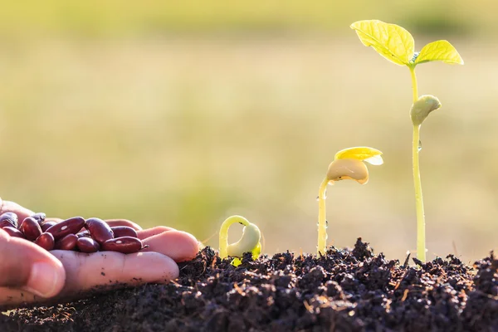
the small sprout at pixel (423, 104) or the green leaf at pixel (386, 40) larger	the small sprout
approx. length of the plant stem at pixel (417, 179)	9 centimetres
